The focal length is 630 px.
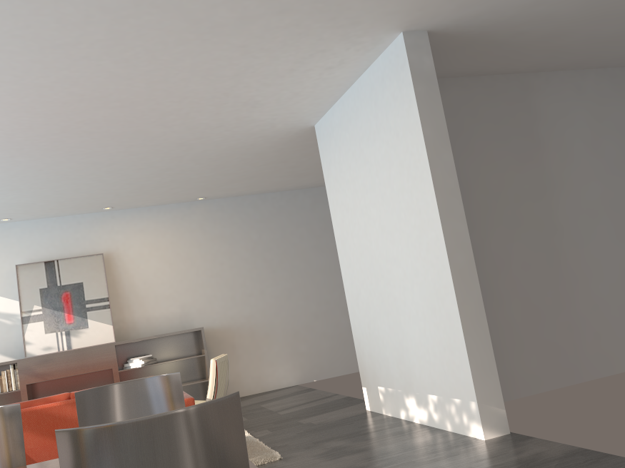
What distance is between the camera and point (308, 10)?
4325mm

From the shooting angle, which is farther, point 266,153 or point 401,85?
point 266,153

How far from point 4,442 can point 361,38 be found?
371 cm

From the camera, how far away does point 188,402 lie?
16.0ft

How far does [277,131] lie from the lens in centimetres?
704

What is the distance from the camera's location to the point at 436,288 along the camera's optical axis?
16.3 ft

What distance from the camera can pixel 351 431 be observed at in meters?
5.74

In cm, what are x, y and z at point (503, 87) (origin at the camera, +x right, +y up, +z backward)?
(193, 148, -645)

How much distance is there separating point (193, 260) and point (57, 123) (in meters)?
4.57

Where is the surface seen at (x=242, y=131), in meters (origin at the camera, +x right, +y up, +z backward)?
(-0.75, 1.10, -6.81)

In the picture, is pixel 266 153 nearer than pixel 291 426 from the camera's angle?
No

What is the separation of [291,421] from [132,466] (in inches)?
215

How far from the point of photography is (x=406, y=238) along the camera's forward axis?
5.34 meters

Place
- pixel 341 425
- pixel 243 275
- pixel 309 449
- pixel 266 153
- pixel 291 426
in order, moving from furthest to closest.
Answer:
pixel 243 275
pixel 266 153
pixel 291 426
pixel 341 425
pixel 309 449

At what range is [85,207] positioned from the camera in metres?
9.11

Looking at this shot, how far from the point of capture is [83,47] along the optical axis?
426 centimetres

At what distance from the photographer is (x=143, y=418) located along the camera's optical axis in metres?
1.51

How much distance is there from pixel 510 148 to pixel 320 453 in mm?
3478

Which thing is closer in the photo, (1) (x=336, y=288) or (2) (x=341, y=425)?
(2) (x=341, y=425)

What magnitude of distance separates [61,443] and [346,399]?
635 centimetres

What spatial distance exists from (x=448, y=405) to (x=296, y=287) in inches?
216

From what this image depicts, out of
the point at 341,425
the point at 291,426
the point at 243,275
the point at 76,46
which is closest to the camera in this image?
the point at 76,46

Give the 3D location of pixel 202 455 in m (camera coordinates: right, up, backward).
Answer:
(-0.27, -0.55, -1.57)
